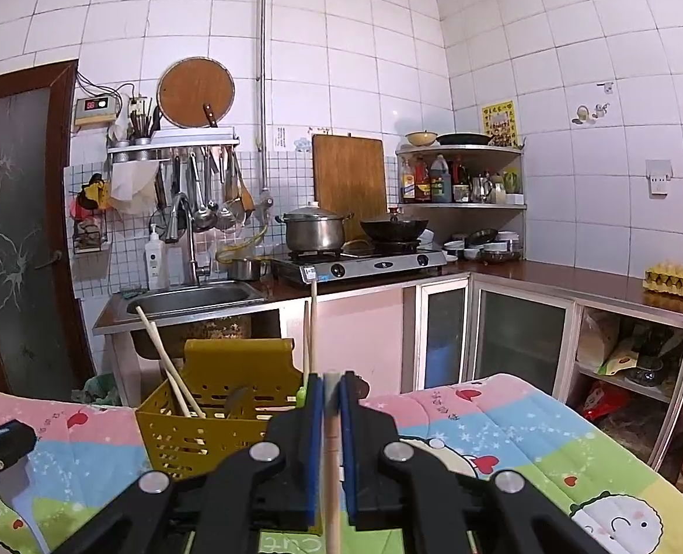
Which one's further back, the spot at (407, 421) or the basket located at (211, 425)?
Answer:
The spot at (407, 421)
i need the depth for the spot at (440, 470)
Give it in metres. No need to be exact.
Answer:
0.07 m
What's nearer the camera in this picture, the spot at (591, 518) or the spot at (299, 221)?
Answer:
The spot at (591, 518)
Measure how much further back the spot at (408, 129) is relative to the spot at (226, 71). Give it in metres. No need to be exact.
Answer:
0.58 m
